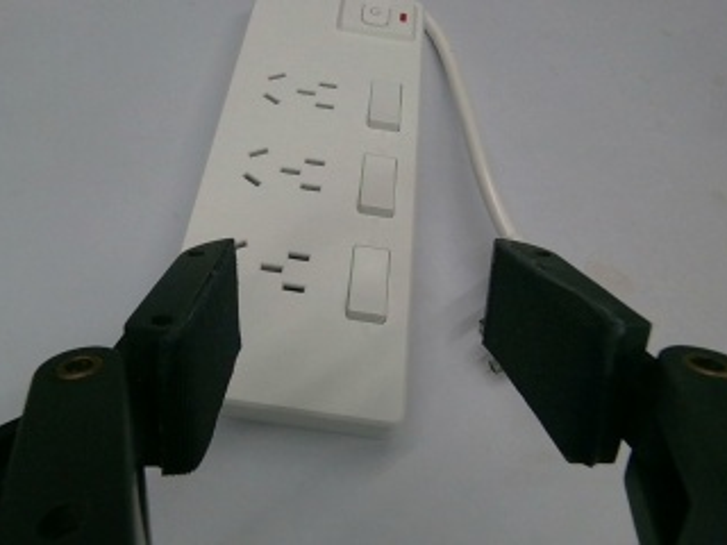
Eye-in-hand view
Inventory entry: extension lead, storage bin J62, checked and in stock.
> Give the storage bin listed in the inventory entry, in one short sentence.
The storage bin listed is J62.
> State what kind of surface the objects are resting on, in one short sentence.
They are resting on a plain, pale surface.
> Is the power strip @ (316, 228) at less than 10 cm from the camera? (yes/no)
No
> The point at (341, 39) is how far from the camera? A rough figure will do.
About 23 cm
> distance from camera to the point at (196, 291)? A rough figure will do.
About 8 cm
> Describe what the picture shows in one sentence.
A white power strip with three rocker switches and a white cord lies between the two dark fingers of a gripper.
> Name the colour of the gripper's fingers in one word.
Black
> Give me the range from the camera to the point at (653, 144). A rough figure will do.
About 26 cm
